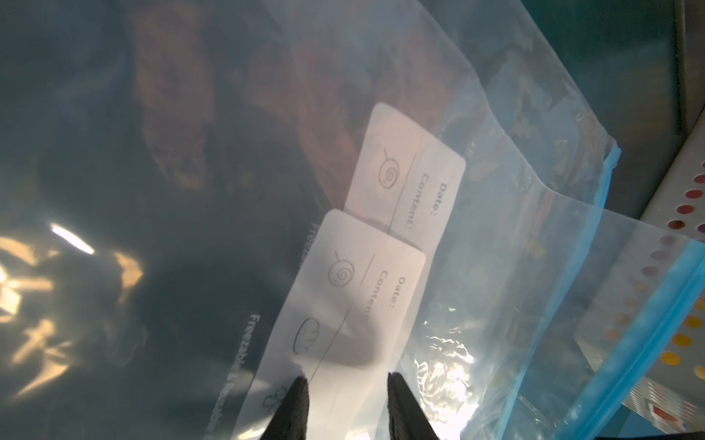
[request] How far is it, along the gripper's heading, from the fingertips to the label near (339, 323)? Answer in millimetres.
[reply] 6mm
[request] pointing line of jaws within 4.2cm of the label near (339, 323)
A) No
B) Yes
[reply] B)
